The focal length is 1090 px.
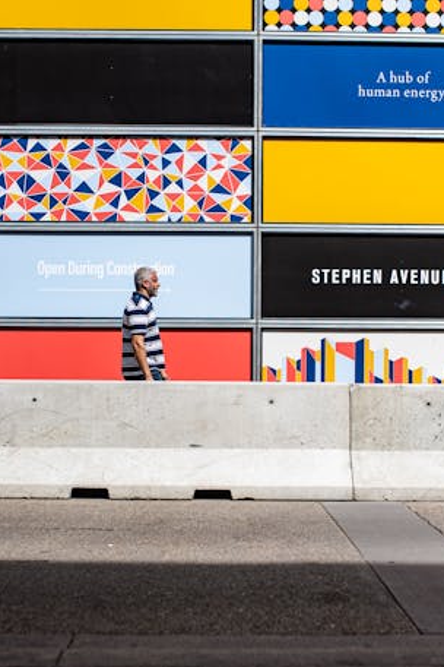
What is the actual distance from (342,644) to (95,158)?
28.9ft

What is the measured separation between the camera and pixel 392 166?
1318cm

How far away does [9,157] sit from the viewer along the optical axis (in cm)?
1303

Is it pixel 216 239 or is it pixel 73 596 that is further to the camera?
pixel 216 239

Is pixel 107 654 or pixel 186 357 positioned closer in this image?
pixel 107 654

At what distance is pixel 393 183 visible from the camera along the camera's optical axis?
43.2 feet

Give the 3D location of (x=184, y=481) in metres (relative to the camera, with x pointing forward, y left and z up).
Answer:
(9.94, 0.34, -1.36)

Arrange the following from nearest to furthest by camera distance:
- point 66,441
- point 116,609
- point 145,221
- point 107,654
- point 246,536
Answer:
1. point 107,654
2. point 116,609
3. point 246,536
4. point 66,441
5. point 145,221

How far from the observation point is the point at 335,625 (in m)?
5.60

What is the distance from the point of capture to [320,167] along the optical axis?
13.1 meters

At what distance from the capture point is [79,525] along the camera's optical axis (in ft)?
28.1

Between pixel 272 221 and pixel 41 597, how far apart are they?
24.9 ft

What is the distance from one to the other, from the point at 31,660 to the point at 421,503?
5.60 m

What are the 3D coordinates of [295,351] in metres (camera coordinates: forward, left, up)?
(13.07, -0.89, -0.22)

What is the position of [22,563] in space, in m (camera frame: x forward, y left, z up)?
(7.11, 1.31, -1.51)

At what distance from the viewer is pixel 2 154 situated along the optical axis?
42.8 ft

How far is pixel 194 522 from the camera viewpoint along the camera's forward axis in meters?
8.75

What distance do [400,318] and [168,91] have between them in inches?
154

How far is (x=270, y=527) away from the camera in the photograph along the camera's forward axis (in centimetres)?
858

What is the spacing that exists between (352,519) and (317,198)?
524 centimetres

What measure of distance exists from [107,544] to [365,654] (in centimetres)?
317

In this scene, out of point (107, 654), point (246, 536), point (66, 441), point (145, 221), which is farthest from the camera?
point (145, 221)

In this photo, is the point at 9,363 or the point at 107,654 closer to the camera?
the point at 107,654
